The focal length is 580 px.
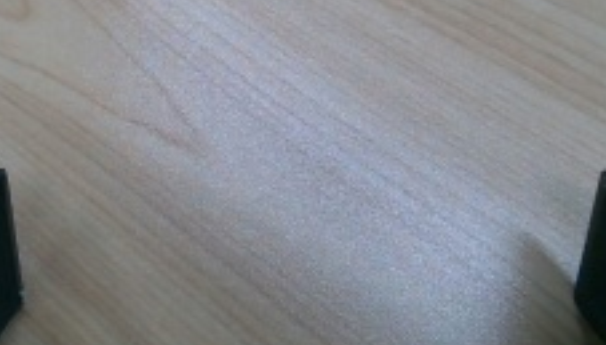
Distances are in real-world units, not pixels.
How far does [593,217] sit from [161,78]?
77 mm

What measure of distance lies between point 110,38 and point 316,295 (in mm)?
66

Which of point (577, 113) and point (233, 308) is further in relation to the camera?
point (577, 113)

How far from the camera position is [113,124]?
4.22 inches

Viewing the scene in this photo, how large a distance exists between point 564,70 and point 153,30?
83 millimetres

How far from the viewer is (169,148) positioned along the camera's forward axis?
0.106m

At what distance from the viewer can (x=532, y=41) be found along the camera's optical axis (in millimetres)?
123

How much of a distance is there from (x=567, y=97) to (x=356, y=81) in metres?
0.041

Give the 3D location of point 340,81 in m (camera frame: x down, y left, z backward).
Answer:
(-0.018, -0.007, -0.115)

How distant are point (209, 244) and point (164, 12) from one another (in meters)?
0.052

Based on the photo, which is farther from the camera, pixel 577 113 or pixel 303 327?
pixel 577 113

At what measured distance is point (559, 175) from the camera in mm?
111

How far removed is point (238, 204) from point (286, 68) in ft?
0.100

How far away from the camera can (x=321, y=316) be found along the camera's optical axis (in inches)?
3.78

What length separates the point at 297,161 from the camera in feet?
0.352

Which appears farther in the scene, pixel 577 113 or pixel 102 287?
pixel 577 113

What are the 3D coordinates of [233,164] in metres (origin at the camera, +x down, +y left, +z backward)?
(-0.002, 0.013, -0.106)

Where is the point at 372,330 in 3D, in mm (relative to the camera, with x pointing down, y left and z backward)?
(25, -11, -96)

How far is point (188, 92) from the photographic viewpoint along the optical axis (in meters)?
0.112

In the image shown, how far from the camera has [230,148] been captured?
0.352ft

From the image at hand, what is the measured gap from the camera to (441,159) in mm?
110
